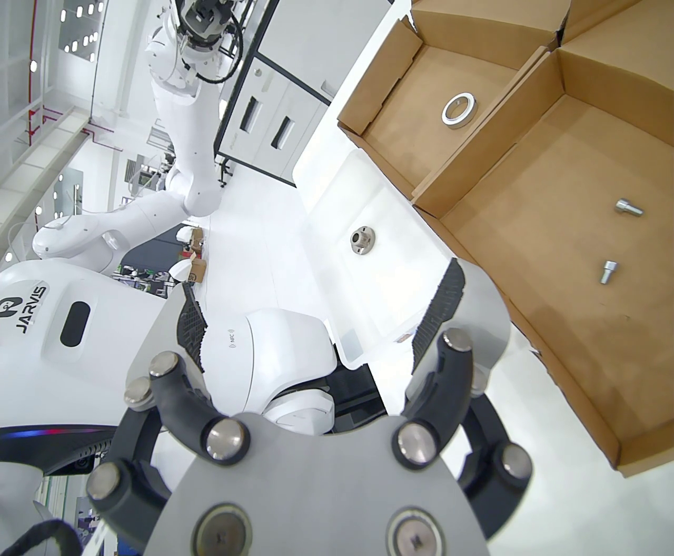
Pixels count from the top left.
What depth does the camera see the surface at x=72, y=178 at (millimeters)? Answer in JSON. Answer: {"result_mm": 5407}
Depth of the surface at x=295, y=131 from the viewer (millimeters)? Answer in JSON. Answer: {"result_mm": 965}
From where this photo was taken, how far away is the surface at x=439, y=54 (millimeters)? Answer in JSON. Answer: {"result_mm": 431}
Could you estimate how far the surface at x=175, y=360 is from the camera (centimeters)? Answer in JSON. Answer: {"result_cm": 7.7}
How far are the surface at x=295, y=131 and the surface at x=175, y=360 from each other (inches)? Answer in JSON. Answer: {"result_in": 41.1}
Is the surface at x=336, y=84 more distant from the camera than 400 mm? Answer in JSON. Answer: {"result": true}
